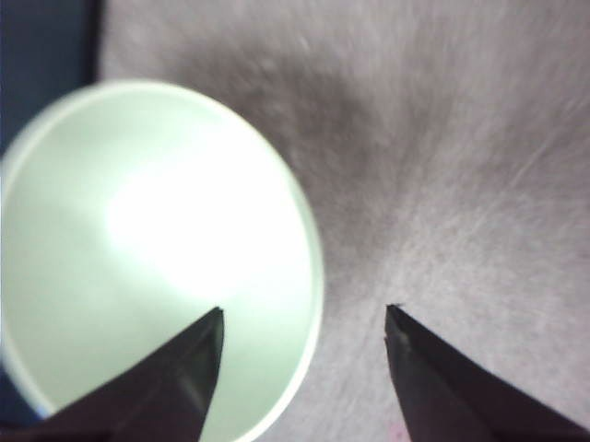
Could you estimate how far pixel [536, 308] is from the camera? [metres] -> I'd estimate 0.165 m.
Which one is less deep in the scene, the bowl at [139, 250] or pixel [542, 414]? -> Going with pixel [542, 414].
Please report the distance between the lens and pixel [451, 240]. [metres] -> It's about 0.171 m away.
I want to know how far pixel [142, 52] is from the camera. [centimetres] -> 19.8 cm from the camera.
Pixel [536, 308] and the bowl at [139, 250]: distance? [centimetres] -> I'd say 17.9 cm.
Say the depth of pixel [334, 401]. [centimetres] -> 19.0 cm.
